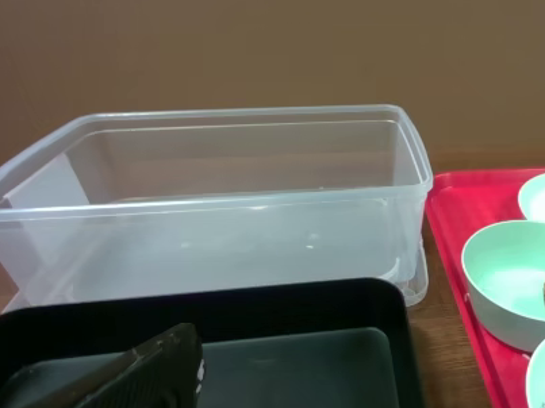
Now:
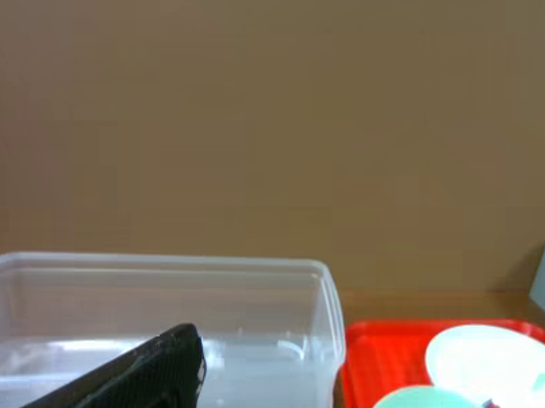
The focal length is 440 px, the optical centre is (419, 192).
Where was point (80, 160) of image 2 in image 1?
[137, 25]
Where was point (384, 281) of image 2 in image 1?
[464, 137]
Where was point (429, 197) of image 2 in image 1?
[508, 36]
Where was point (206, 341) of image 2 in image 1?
[288, 193]
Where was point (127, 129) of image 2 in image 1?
out of view
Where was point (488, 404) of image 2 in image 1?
out of view
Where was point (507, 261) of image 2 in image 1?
out of view
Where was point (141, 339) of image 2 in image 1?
[228, 197]
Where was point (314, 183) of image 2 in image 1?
[378, 28]
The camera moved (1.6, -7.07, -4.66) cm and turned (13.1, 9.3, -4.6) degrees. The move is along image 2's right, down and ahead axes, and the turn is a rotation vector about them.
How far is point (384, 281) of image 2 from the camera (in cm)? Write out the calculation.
Match in image 1: (464, 137)
Lens distortion: small
With the camera's turn undone = (464, 137) rotated by (-13.1, -9.3, 4.6) degrees = (392, 239)
Shift in y = 239 - 281 = -42 px
Pixels from centre = 239 - 192 = 47 px
Depth = (focal length × move down - pixels from centre × move ahead) / shift = (440 × (-7.07) - 47 × (-4.66)) / (-42) = (-3110.8 - (-219.02)) / (-42) = -2891.78 / (-42) = 68.9 cm
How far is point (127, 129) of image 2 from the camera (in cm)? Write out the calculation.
Match in image 1: out of view, so can't triangulate
Depth ≈ 52.9 cm
